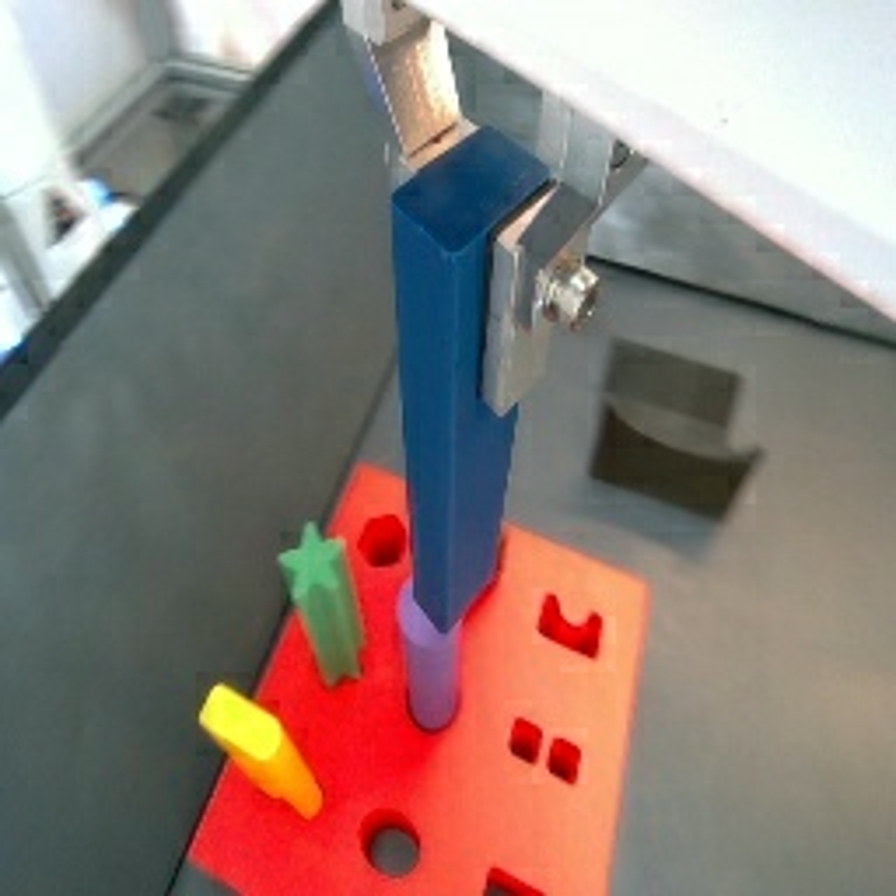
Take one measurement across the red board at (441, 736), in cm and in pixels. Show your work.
True size ≈ 23.2 cm
Edges: (270, 663), (618, 812)
Size in pixels = √((618 - 270)² + (812 - 663)²) = 379 px
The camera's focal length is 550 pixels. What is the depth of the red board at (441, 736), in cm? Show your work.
Distance = focal length × true size / size in pixels = 550 × 23.2 / 379 = 33.7 cm
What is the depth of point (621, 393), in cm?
53.2
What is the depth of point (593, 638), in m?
0.389
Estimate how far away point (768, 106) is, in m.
0.065
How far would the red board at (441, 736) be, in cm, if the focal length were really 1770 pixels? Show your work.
Distance = focal length × true size / size in pixels = 1770 × 23.2 / 379 = 108.3 cm
